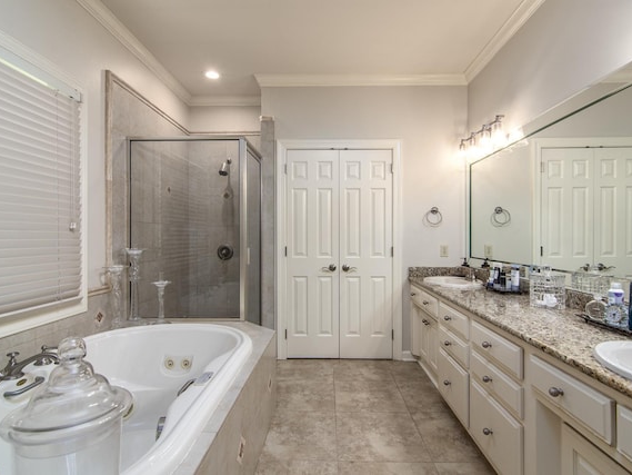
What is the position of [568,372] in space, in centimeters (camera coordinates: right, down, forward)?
(84, 45, 94)

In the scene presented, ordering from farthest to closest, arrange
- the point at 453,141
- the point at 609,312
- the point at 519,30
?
the point at 453,141 > the point at 519,30 > the point at 609,312

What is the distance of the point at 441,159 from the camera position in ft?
9.32

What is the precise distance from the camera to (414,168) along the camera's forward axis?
112 inches

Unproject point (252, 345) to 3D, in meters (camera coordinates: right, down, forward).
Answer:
(-0.37, 0.63, 1.72)

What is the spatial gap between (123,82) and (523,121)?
9.63 ft

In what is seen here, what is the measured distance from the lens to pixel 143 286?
2.35 meters

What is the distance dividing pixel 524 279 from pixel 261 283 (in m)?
2.17

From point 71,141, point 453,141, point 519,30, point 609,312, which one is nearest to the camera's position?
point 609,312

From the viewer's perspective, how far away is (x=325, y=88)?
113 inches

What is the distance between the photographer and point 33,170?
1504 mm

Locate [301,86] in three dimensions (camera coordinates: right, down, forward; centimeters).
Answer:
(-14, -149, 287)

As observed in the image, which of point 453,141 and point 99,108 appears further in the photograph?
point 453,141

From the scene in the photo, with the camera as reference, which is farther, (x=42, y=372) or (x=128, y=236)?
(x=128, y=236)

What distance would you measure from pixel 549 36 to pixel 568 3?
0.17m

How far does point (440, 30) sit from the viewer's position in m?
2.18

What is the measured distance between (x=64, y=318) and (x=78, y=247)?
0.41 metres

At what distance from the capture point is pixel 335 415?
198 cm

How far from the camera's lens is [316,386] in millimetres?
2366

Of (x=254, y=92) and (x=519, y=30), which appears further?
(x=254, y=92)

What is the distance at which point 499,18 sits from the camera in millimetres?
2047

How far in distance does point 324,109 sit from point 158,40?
1469 mm

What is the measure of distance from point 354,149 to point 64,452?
278 centimetres
